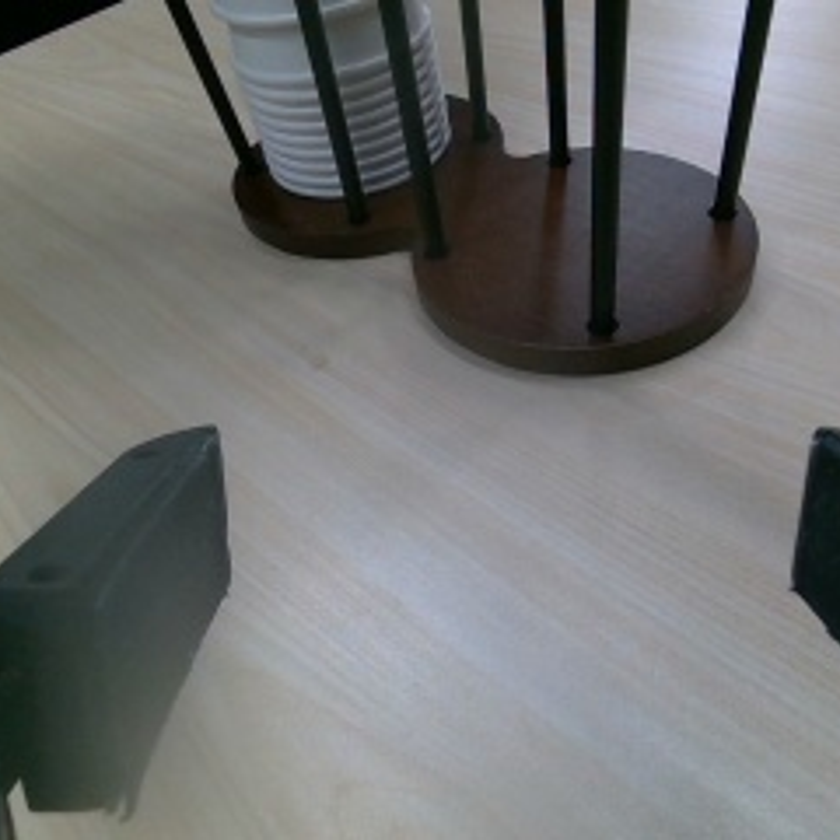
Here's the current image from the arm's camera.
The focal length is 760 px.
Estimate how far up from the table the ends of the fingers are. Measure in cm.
The tips are 6.7 cm up.
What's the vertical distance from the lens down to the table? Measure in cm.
It's 15.4 cm up.
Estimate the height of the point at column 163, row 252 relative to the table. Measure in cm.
It's 0.0 cm up.
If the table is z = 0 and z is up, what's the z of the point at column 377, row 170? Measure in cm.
It's 2.0 cm up.
